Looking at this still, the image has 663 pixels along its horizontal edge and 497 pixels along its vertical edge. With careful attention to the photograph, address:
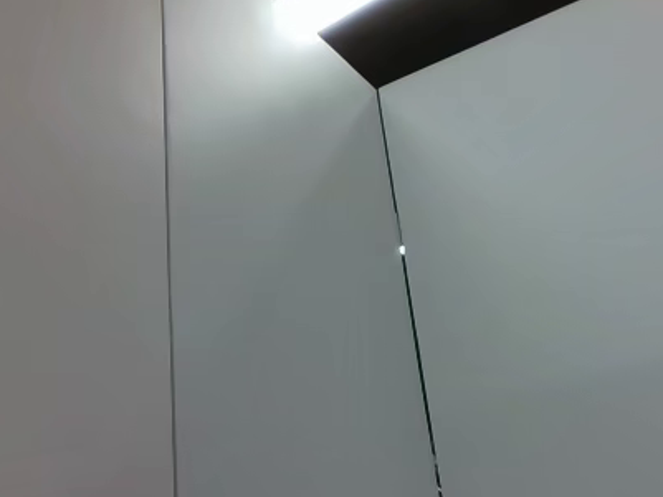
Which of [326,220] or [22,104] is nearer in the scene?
[22,104]

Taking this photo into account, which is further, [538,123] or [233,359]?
[538,123]

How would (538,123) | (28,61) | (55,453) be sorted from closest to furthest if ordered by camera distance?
1. (55,453)
2. (28,61)
3. (538,123)

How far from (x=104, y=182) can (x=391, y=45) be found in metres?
2.330

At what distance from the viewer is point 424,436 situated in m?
1.010

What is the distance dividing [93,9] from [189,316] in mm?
225

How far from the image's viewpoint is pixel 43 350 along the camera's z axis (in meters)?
0.551

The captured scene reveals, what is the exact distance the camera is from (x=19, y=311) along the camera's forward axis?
54.4cm

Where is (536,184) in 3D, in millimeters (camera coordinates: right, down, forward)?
(213, -67, 1065)

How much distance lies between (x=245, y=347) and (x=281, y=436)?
0.242 ft

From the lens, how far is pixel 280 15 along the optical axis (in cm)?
101.8

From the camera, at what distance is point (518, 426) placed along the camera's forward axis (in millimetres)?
974

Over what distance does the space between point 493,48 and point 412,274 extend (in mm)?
278

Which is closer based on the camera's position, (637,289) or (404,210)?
(637,289)

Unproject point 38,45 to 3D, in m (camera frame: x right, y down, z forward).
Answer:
(-0.184, -0.128, 0.635)

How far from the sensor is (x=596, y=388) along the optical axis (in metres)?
0.943

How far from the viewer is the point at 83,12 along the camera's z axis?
0.692 meters

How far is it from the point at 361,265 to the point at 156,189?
0.343 m

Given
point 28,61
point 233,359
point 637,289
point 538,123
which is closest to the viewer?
point 28,61

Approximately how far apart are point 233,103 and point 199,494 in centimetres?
36.1

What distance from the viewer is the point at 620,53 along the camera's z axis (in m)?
1.066

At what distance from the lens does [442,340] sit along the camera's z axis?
3.481 ft

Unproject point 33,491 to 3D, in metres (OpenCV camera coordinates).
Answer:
(-0.153, 0.126, 0.511)
